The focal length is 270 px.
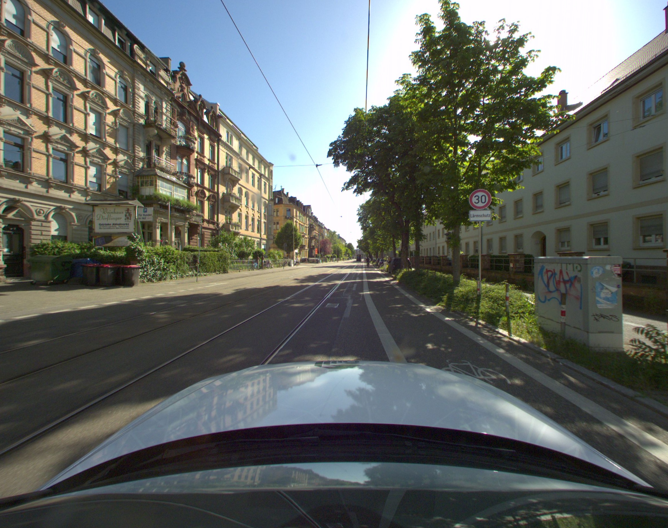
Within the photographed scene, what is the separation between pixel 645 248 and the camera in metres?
13.2

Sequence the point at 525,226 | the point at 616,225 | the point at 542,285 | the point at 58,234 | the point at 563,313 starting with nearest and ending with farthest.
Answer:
the point at 563,313, the point at 542,285, the point at 616,225, the point at 58,234, the point at 525,226

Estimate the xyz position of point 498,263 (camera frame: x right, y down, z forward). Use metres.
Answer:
(10.84, -0.06, 18.08)

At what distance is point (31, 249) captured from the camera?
15309 mm

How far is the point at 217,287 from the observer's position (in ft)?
43.8

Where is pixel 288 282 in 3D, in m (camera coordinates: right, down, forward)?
(-2.78, 1.09, 16.57)

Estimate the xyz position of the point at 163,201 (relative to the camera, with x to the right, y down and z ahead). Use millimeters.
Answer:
(-13646, -4939, 21771)

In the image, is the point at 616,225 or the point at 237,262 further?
the point at 237,262

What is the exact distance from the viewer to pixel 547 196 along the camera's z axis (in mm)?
20034

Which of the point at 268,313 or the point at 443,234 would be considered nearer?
the point at 268,313

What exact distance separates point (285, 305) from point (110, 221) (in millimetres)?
13639

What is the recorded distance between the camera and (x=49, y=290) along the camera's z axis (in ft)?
39.1

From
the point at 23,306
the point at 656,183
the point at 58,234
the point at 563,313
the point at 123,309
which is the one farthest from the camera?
the point at 58,234

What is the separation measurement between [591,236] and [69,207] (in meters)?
32.3

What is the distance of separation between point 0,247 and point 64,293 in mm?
6642

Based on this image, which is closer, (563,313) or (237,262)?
(563,313)

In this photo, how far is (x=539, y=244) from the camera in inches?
856

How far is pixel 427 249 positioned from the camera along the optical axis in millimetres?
58506

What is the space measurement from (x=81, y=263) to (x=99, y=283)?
5.04ft

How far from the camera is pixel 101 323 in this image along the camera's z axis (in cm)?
641

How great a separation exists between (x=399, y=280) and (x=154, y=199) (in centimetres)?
1980

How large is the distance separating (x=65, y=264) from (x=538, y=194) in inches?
1225

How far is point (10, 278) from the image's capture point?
14.4 metres
